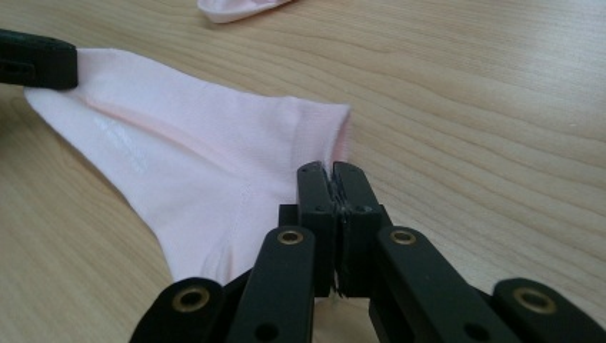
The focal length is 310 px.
For the sock at <193, 156> versus the point at <242, 315>, closer to the camera is the point at <242, 315>.
For the point at <155, 259> versus the point at <410, 246>, closer to the camera is the point at <410, 246>.
For the point at <476, 263> versus the point at <590, 99>, closer to the camera is the point at <476, 263>.
The point at <446, 175> appears at a camera distance of 5.0 inches.
